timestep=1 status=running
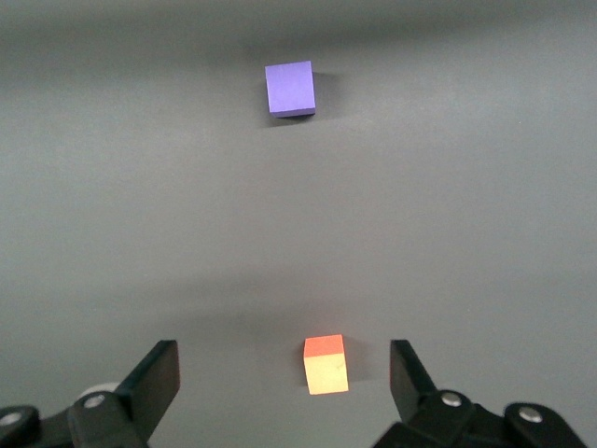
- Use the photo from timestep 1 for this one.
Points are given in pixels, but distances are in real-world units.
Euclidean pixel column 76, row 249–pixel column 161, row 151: 22 centimetres
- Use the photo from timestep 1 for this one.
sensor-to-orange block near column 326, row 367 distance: 54 centimetres
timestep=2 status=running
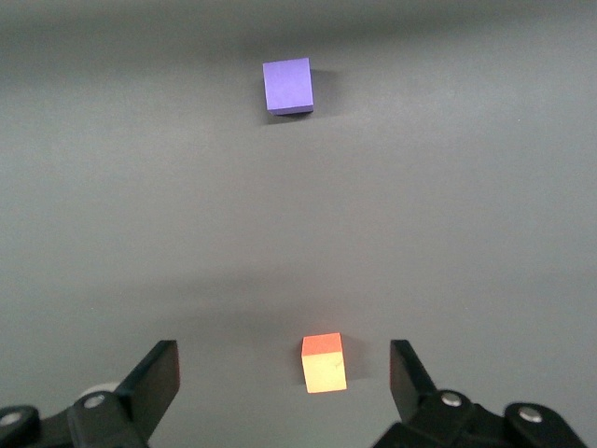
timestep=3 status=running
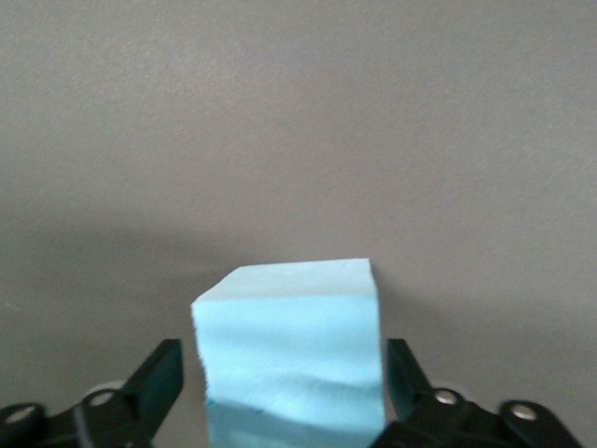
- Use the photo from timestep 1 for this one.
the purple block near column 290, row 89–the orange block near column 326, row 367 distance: 40 centimetres
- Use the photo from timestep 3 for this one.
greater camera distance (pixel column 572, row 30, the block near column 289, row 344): pixel column 572, row 30
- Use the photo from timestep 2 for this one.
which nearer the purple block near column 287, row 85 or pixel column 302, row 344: the purple block near column 287, row 85
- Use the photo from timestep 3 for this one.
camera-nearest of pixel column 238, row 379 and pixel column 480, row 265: pixel column 238, row 379
